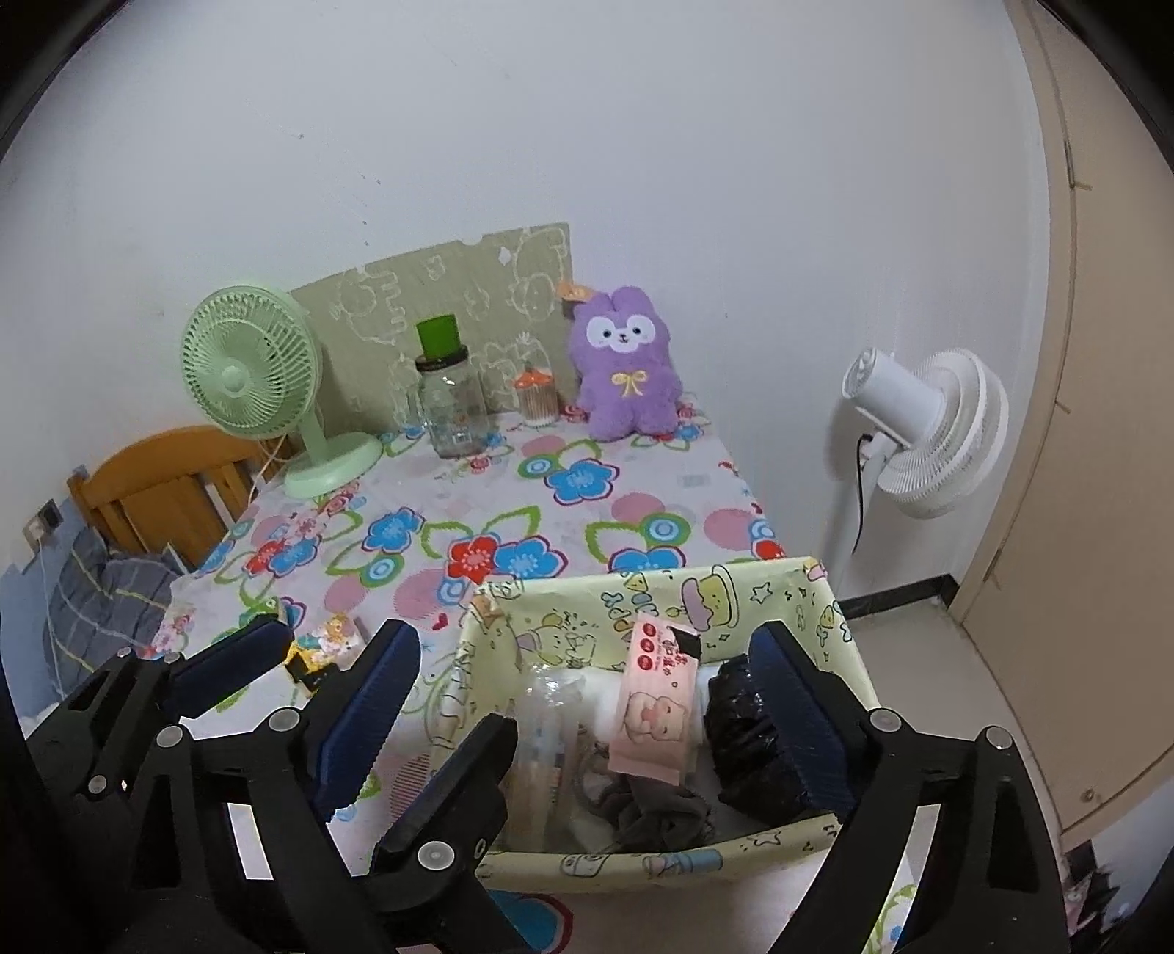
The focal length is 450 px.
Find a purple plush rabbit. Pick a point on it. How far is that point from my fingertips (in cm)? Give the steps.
Where the fingertips would meet: pixel (587, 627), depth: about 12.9 cm
Purple plush rabbit: pixel (617, 346), depth: about 54.9 cm
Ahead = object depth - fingertip depth = 54.9 - 12.9 = 42.0 cm
Right of the fingertips: about 4.2 cm
Down from the fingertips: about -23.5 cm
Distance = sqrt(ahead^2 + right^2 + down^2) = sqrt(42.0^2 + 4.2^2 + (-23.5)^2) = 48.3 cm
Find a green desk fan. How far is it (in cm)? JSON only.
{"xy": [250, 346], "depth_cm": 39.5}
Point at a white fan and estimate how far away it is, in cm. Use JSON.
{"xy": [939, 415], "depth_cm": 50.2}
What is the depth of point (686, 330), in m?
0.64
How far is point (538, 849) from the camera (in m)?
0.17
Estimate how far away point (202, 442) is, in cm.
64.7
